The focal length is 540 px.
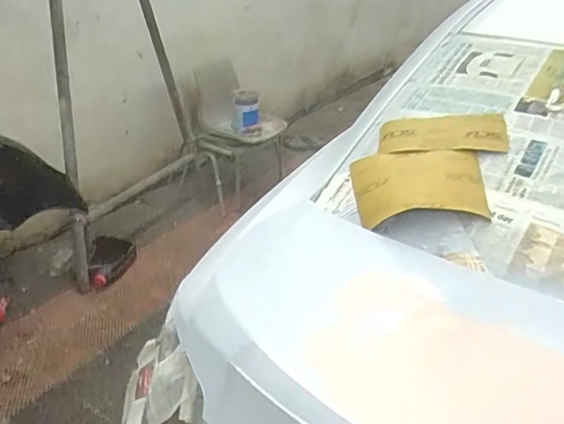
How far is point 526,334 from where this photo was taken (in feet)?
2.165

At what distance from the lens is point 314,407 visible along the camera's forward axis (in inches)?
21.96

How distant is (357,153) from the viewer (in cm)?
101.6

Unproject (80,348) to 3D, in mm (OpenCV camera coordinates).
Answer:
(-780, 529, 2079)

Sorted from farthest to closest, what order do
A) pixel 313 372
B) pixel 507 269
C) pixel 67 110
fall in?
pixel 67 110
pixel 507 269
pixel 313 372

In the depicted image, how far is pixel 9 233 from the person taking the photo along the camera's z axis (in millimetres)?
2319

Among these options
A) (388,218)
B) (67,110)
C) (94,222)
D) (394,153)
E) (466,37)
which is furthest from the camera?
(94,222)

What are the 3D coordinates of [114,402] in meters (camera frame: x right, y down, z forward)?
(-0.571, 0.647, 1.828)

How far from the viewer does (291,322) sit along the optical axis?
27.39 inches

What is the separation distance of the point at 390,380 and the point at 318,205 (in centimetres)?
38.2

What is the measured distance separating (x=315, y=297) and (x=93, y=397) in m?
1.414

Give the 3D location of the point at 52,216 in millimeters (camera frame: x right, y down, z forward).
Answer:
(-981, 17, 2291)

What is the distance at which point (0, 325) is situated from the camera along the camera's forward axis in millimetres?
2050

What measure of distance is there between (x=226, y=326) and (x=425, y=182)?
0.433 meters

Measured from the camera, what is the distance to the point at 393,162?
0.965 metres

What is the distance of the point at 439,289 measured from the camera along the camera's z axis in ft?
2.369

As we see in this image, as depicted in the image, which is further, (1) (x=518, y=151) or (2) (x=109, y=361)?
(2) (x=109, y=361)

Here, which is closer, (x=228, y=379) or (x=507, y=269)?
(x=228, y=379)

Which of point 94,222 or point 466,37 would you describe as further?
point 94,222

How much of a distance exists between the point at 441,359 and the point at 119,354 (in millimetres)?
1670

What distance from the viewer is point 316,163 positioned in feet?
3.566

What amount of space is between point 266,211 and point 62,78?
1.585 m

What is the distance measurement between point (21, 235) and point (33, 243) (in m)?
0.174
